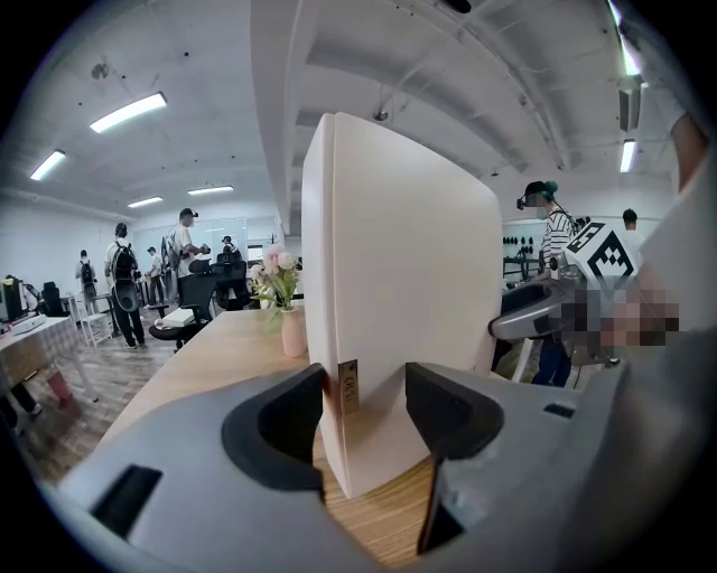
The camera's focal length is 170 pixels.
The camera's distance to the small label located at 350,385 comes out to 8.3 centimetres.
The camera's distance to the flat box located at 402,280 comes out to 9.7 centimetres.
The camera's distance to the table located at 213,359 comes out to 35.5 centimetres.
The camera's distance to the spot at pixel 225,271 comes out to 193.7 centimetres.
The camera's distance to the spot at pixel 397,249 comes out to 9.6 centimetres.
